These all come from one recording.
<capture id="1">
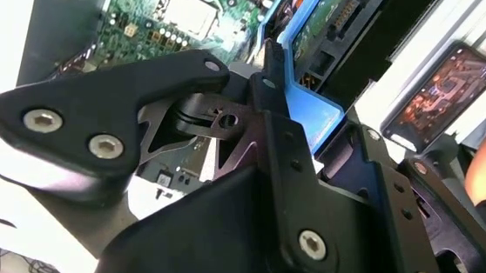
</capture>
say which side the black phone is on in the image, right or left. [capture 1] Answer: right
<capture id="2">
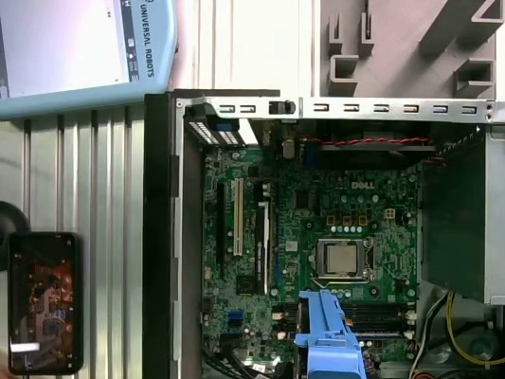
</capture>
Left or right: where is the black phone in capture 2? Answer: left
